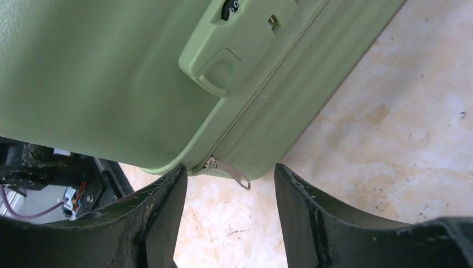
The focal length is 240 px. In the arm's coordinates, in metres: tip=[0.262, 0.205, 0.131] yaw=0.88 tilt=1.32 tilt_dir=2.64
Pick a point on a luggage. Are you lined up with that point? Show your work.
Luggage: pixel (155, 85)
Going straight down, the gripper lands at: (300, 194)
Error right in the image: about -0.002 m
Error up in the image: about 0.028 m
Image right, in the arm's axes = (cos(yaw), sin(yaw)) = (cos(0.88), sin(0.88)) = (0.637, 0.771)
Image up, in the arm's axes = (-sin(yaw), cos(yaw)) = (-0.771, 0.637)
Move = error right * image right + error up * image up = -0.002 * (0.637, 0.771) + 0.028 * (-0.771, 0.637) = (-0.023, 0.016) m
New position = tip + move = (0.262, 0.205) + (-0.023, 0.016) = (0.239, 0.221) m
Distance to move = sqrt((-0.023)^2 + 0.016^2) = 0.028 m
Lined up (within 0.02 m)? 0.028 >= 0.02, so no
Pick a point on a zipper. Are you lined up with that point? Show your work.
Zipper: pixel (216, 163)
Going straight down, the gripper lands at: (300, 194)
Error right in the image: about -0.014 m
Error up in the image: about 0.006 m
Image right, in the arm's axes = (cos(yaw), sin(yaw)) = (cos(0.88), sin(0.88)) = (0.637, 0.771)
Image up, in the arm's axes = (-sin(yaw), cos(yaw)) = (-0.771, 0.637)
Move = error right * image right + error up * image up = -0.014 * (0.637, 0.771) + 0.006 * (-0.771, 0.637) = (-0.014, -0.007) m
New position = tip + move = (0.262, 0.205) + (-0.014, -0.007) = (0.248, 0.198) m
Distance to move = sqrt((-0.014)^2 + (-0.007)^2) = 0.016 m
Lined up (within 0.02 m)? 0.016 < 0.02, so yes
